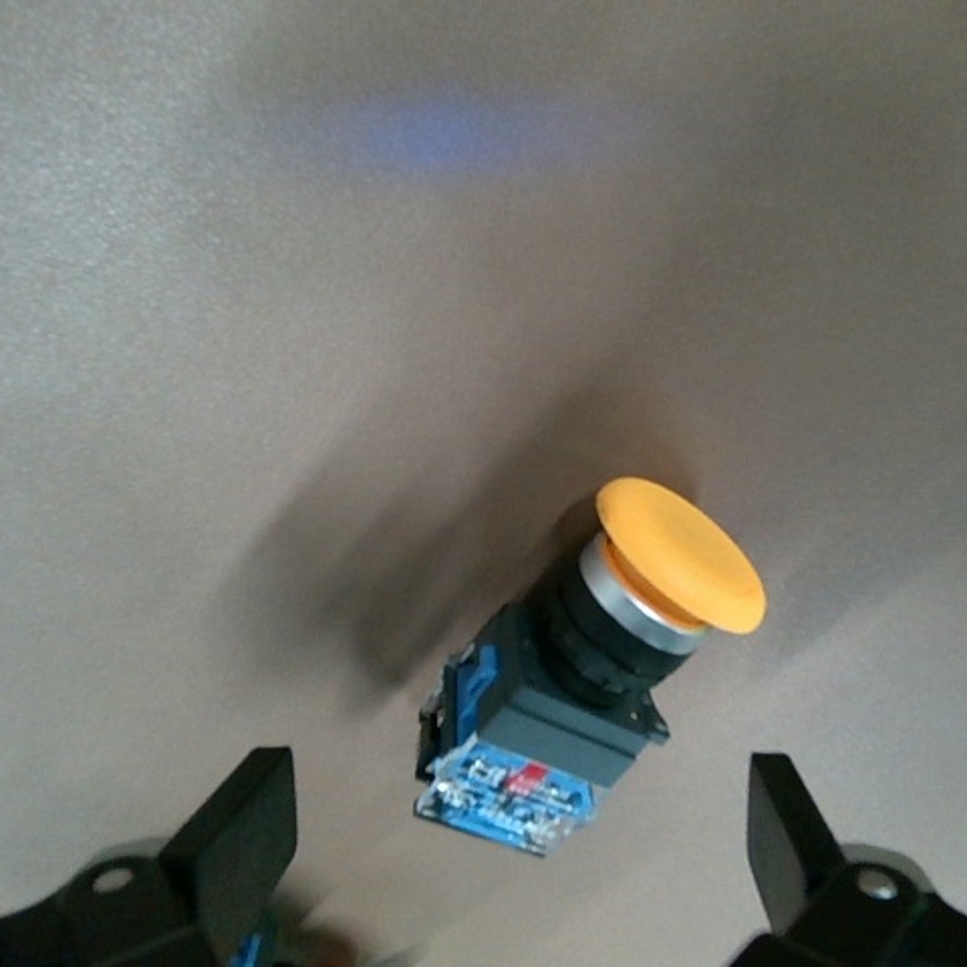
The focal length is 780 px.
> How far left/right, up/down and in/out from the fingertips is the yellow-capped button located at (609, 655)?
0.6 in to the right / 1.3 in up / 0.9 in back
